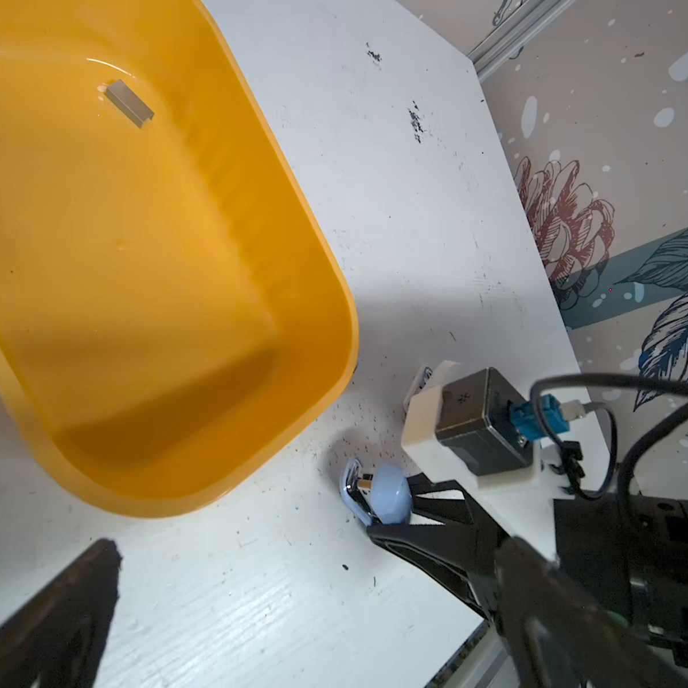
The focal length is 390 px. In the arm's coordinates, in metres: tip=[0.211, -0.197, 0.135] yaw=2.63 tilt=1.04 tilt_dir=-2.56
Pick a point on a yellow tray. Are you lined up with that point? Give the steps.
Yellow tray: at (131, 261)
Where the gripper would land if lowered straight down: (143, 539)
Gap right in the image ~ -0.028 m
Gap up in the image ~ 0.132 m
Image right, in the arm's axes = (cos(yaw), sin(yaw)) = (cos(2.63), sin(2.63)) = (-0.872, 0.490)
Image up, in the arm's axes = (-sin(yaw), cos(yaw)) = (-0.490, -0.872)
Move = gap right * image right + gap up * image up = -0.028 * (-0.872, 0.490) + 0.132 * (-0.490, -0.872) = (-0.040, -0.129) m
Goal = tip + move = (0.211, -0.197) + (-0.040, -0.129) = (0.171, -0.326) m
Length of the move = sqrt((-0.040)**2 + (-0.129)**2) = 0.135 m
Lined up (within 0.02 m)? 0.135 >= 0.02, so no
